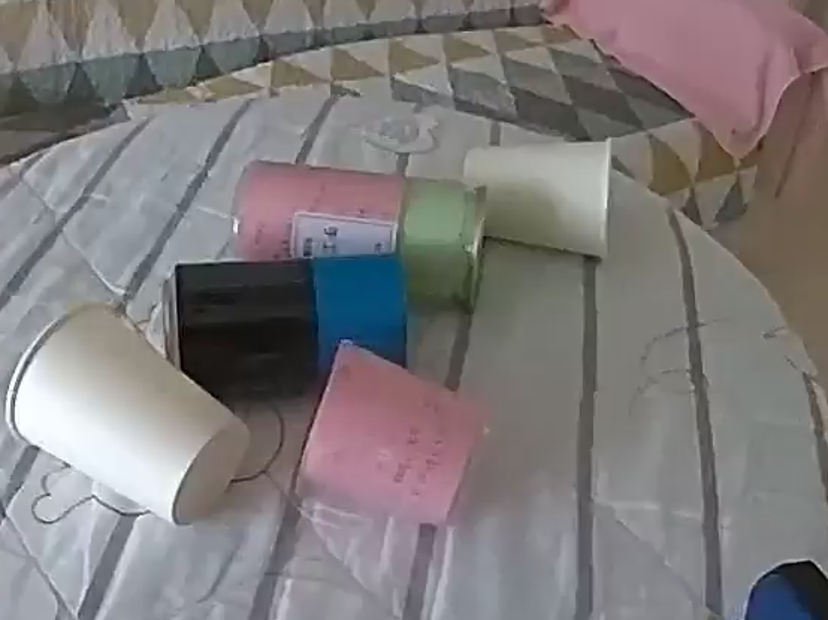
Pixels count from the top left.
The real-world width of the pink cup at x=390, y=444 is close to 6.4 cm.
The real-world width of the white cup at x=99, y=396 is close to 5.9 cm.
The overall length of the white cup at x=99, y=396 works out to 10.2 cm.
